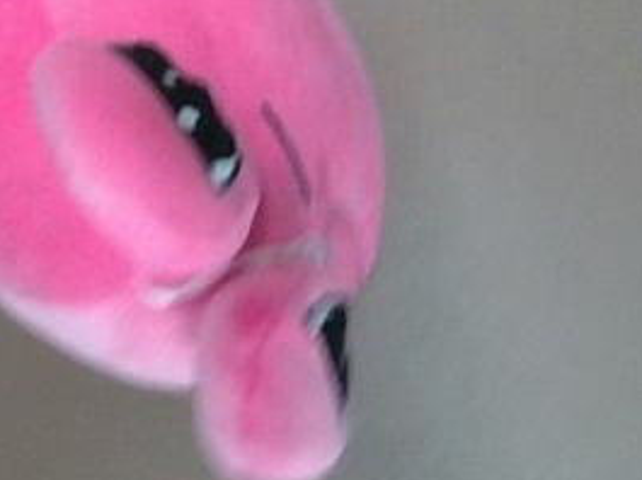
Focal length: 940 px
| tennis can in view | no |
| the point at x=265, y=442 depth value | 200 mm |
